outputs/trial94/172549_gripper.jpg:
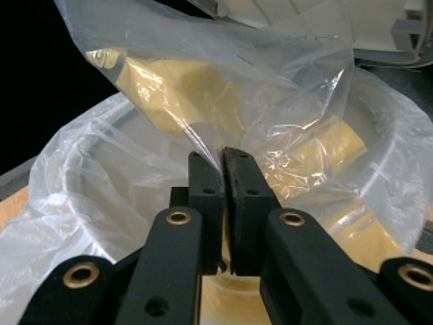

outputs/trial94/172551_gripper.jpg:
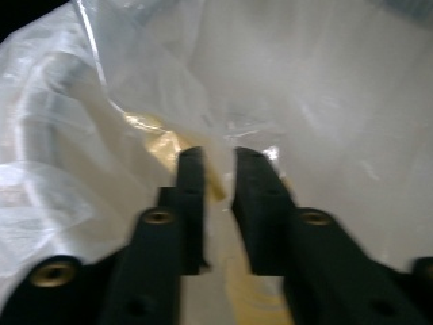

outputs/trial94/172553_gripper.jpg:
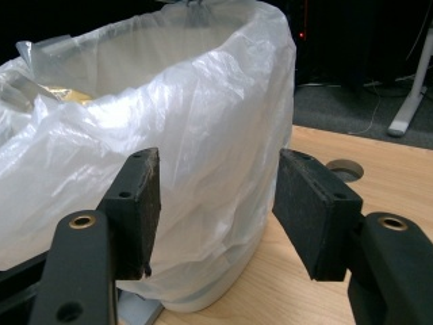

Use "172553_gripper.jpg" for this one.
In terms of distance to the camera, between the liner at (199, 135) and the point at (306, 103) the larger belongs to the point at (306, 103).
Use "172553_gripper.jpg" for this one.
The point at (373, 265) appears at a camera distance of 0.064 m.
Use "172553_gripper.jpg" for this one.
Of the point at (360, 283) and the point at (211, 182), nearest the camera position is the point at (360, 283).
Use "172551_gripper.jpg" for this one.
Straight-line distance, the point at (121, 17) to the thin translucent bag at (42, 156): 0.082 m.
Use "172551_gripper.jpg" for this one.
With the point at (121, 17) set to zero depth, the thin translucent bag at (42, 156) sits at -0.041 m.
